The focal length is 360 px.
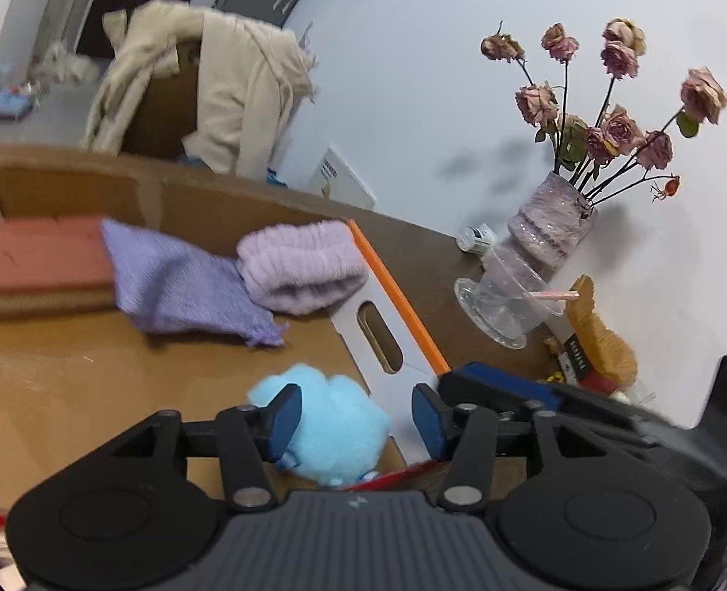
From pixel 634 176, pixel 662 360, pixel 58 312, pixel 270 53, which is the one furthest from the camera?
pixel 270 53

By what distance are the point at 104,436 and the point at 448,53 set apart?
1188mm

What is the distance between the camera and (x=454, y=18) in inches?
34.78

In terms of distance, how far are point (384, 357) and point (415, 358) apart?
0.032 metres

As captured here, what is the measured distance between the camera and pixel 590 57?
0.560 metres

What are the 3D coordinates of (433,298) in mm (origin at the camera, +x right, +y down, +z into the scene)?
(90, 4, 464)

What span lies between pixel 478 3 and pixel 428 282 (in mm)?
984

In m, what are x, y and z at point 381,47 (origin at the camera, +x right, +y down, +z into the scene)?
(0.072, -0.969, 1.168)

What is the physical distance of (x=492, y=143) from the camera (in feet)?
2.599

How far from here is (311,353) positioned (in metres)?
0.277

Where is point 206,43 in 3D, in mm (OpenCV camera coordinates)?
(-369, -602, 644)

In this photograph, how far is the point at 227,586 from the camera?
0.114 feet

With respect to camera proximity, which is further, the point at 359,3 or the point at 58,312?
the point at 359,3

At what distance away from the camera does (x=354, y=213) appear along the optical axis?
543mm

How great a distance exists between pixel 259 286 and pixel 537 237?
507mm

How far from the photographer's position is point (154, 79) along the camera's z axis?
2.071ft

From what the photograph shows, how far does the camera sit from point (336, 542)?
4.5cm

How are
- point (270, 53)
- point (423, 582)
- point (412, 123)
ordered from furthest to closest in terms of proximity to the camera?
point (412, 123) → point (270, 53) → point (423, 582)

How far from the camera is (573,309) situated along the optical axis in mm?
483

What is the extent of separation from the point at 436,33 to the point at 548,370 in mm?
1079

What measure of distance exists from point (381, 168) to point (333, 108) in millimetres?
518

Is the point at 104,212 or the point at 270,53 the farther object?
the point at 270,53

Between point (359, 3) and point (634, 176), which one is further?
point (359, 3)
